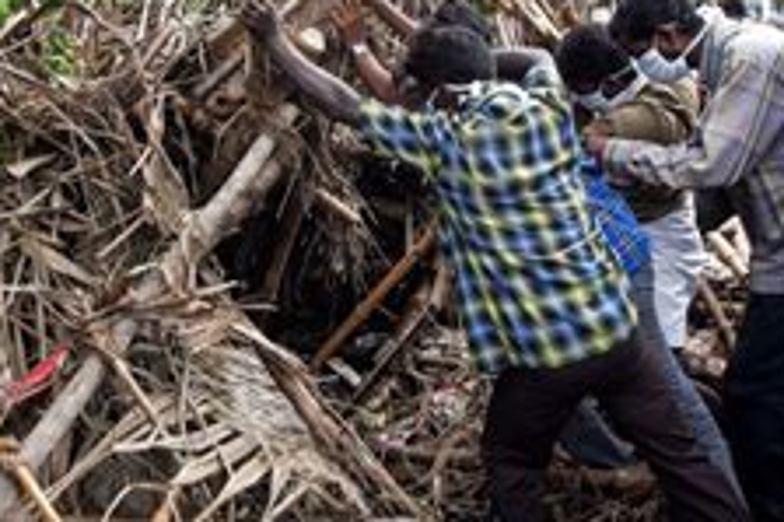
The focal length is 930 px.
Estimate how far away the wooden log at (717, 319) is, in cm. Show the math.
Endpoints: (700, 281), (733, 345)
True size ≈ 36.7 cm
Apparent size = √((733 − 700)² + (345 − 281)²) = 72 px
Distance from the camera = focal length × true size ÷ apparent size = 930 × 36.7 ÷ 72 = 474.0 cm
